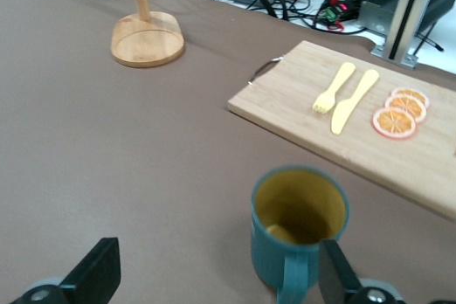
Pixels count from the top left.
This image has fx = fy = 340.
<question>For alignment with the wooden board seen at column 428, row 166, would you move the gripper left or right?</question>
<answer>right</answer>
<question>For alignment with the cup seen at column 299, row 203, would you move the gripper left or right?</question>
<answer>right</answer>
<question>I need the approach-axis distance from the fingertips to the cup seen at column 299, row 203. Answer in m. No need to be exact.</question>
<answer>0.18m</answer>
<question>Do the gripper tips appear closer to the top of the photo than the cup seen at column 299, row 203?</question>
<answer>no</answer>
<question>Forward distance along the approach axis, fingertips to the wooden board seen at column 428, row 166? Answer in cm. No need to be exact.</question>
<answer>26cm</answer>
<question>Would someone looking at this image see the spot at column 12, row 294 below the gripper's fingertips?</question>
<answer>yes</answer>
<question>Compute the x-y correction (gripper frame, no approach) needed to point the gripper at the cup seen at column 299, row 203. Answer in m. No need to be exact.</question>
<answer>right: 0.07m and down: 0.03m</answer>
